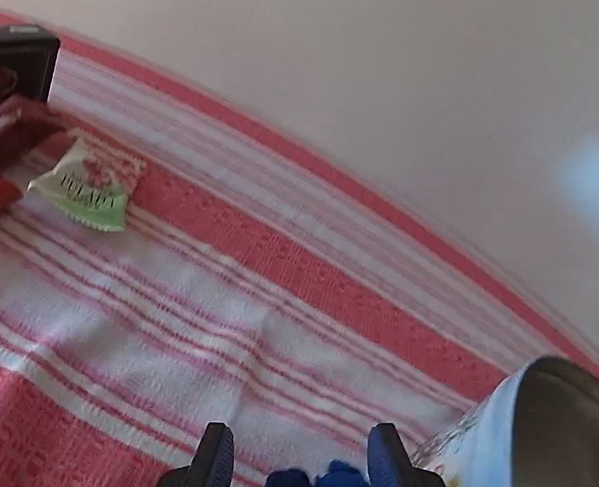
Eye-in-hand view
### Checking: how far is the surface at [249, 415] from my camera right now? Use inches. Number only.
6.0

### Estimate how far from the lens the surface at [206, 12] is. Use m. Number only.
0.383

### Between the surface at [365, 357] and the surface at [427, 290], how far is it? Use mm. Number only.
113

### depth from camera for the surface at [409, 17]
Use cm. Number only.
35.7

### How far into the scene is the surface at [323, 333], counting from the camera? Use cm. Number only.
21.0

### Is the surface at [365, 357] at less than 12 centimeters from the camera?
no

